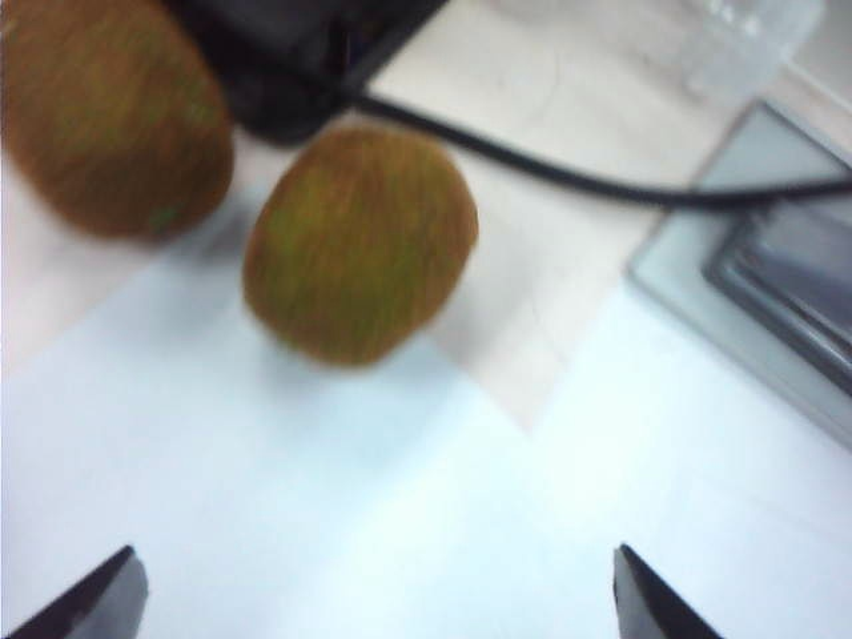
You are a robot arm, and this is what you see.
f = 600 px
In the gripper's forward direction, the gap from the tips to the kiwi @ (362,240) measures 2.8 in.
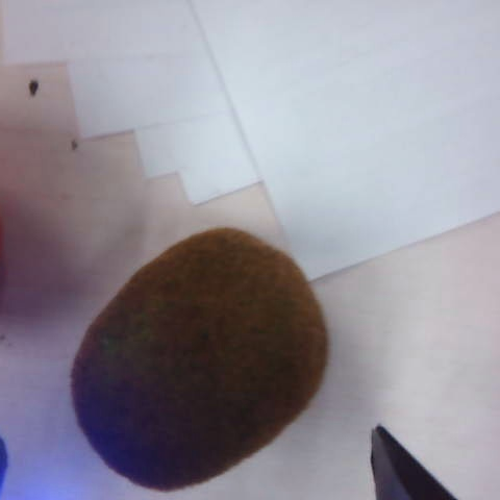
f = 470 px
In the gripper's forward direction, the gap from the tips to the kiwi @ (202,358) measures 0.6 in.
